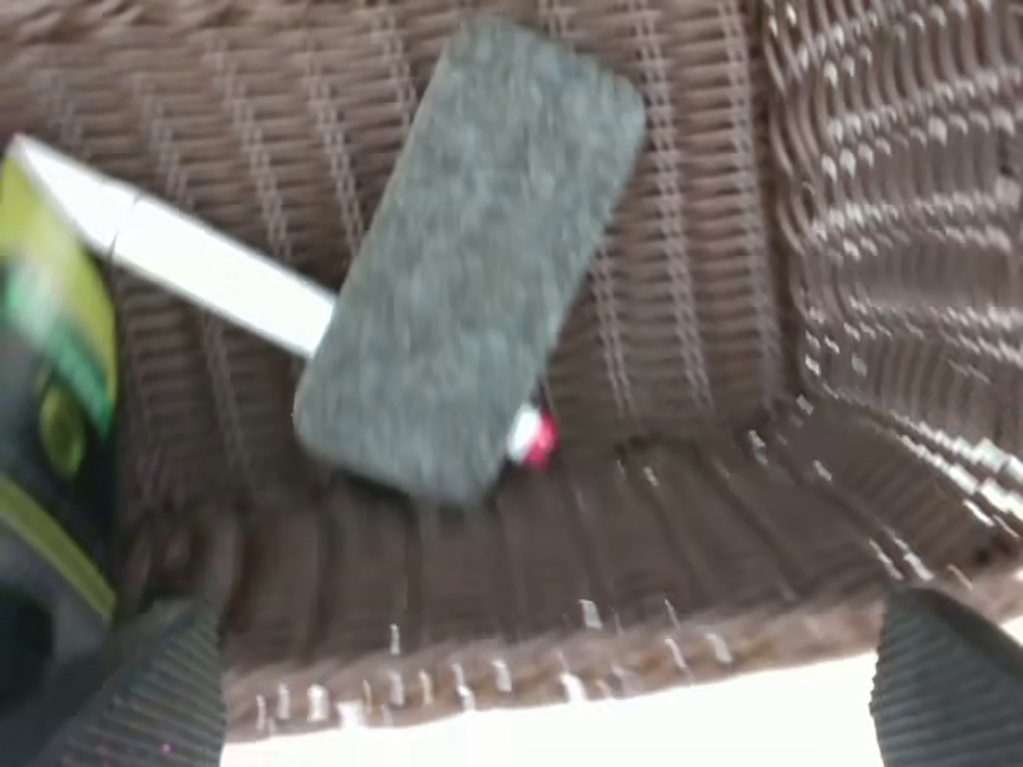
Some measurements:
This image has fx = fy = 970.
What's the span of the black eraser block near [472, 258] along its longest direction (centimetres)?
11.0
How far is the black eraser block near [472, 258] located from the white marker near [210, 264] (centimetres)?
6.3
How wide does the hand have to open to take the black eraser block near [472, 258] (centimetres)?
5.0
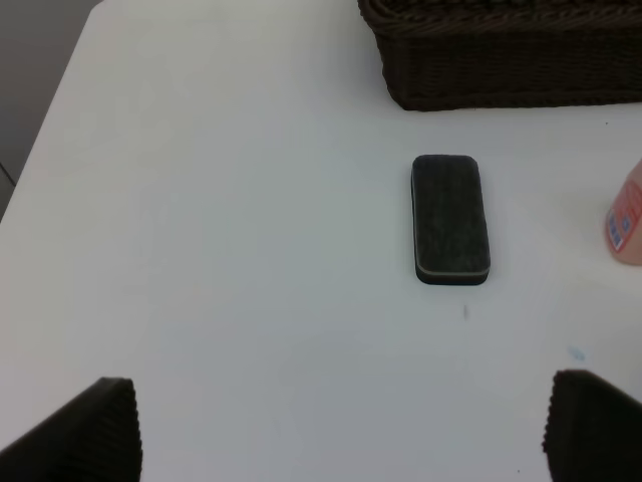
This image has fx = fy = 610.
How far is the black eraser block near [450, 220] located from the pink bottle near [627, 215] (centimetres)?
11.4
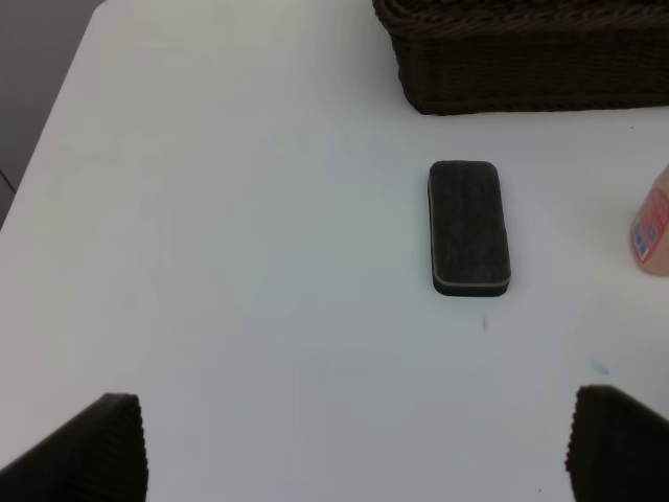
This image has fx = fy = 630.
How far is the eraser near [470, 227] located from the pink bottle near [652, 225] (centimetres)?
11.3
